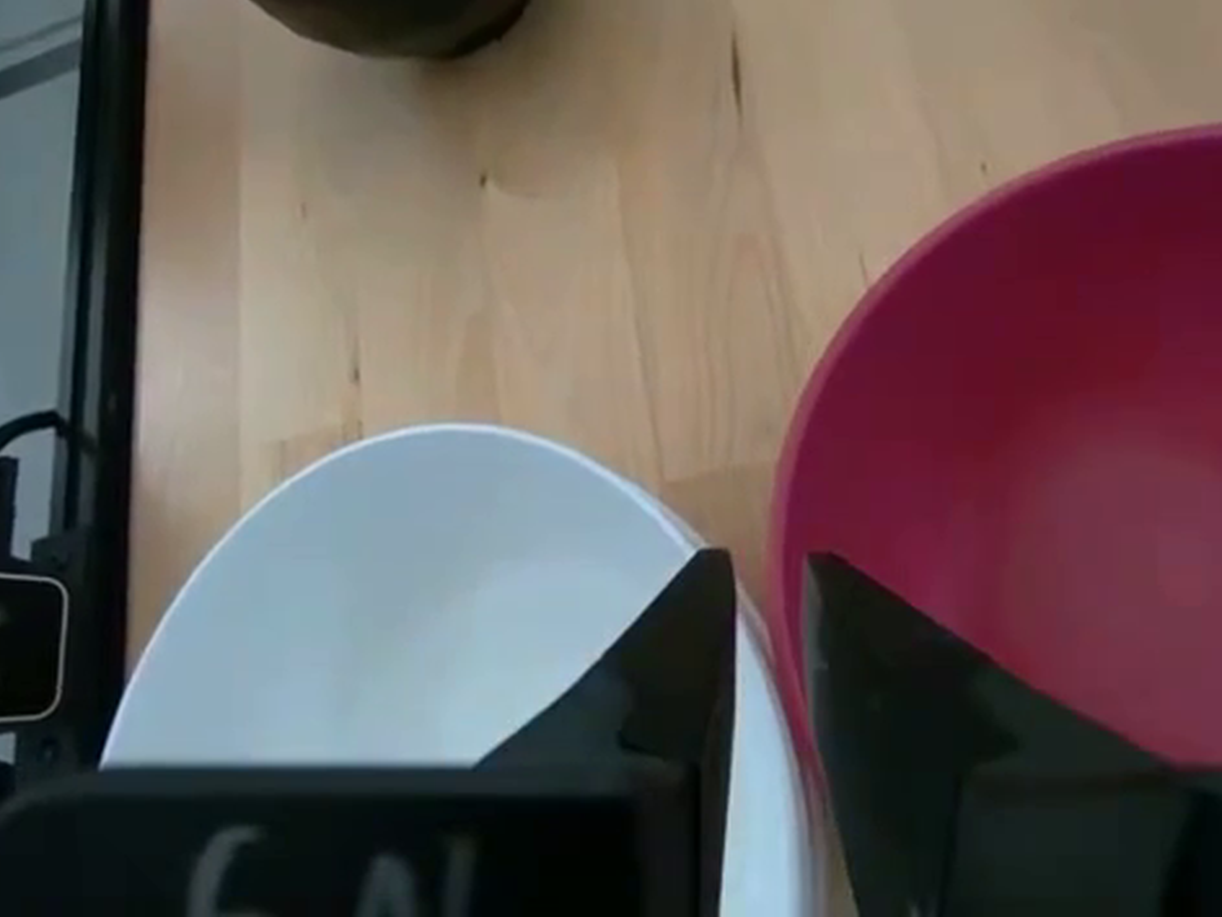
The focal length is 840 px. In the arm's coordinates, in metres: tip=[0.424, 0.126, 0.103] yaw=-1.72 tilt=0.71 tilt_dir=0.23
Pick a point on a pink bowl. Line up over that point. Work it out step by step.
Pink bowl: pixel (1161, 439)
Spot straight below the gripper: (874, 643)
Error right in the picture ~ 0.068 m
Error up in the picture ~ 0.045 m
Picture right, in the arm's axes = (cos(yaw), sin(yaw)) = (cos(-1.72), sin(-1.72)) = (-0.149, -0.989)
Picture up, in the arm's axes = (-sin(yaw), cos(yaw)) = (0.989, -0.149)
Move = error right * picture right + error up * picture up = 0.068 * (-0.149, -0.989) + 0.045 * (0.989, -0.149) = (0.034, -0.074) m
Goal = tip + move = (0.424, 0.126) + (0.034, -0.074) = (0.458, 0.052) m
Length of the move = sqrt(0.034**2 + (-0.074)**2) = 0.081 m
Lined up already (within 0.02 m)? 0.081 >= 0.02, so no
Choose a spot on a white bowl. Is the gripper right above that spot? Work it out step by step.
White bowl: pixel (431, 578)
Spot straight below the gripper: (874, 643)
Error right in the picture ~ -0.107 m
Error up in the picture ~ 0.016 m
Picture right, in the arm's axes = (cos(yaw), sin(yaw)) = (cos(-1.72), sin(-1.72)) = (-0.149, -0.989)
Picture up, in the arm's axes = (-sin(yaw), cos(yaw)) = (0.989, -0.149)
Move = error right * picture right + error up * picture up = -0.107 * (-0.149, -0.989) + 0.016 * (0.989, -0.149) = (0.032, 0.103) m
Goal = tip + move = (0.424, 0.126) + (0.032, 0.103) = (0.456, 0.229) m
Length of the move = sqrt(0.032**2 + 0.103**2) = 0.108 m
Lined up (within 0.02 m)? 0.108 >= 0.02, so no
